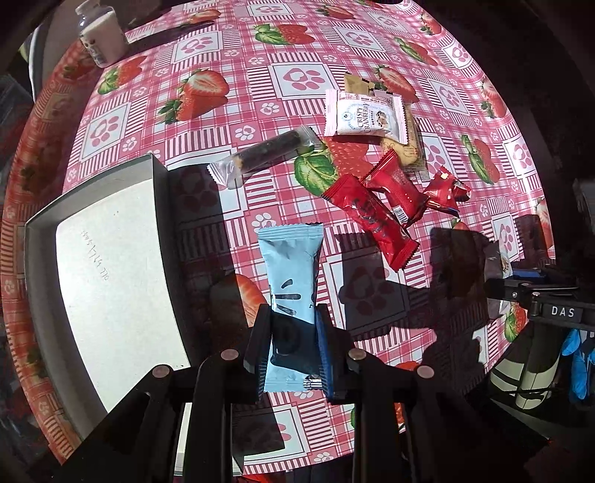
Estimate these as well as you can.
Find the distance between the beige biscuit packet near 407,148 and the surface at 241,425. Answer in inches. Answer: About 12 inches apart.
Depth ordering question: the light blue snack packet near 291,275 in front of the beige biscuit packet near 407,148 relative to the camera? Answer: Yes
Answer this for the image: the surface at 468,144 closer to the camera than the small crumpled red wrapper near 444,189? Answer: No
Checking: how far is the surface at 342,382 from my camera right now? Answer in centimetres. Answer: It's about 7 centimetres away.
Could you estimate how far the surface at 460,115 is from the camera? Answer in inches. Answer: The surface at 460,115 sits about 9 inches away.
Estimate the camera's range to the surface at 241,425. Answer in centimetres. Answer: Roughly 16 centimetres.
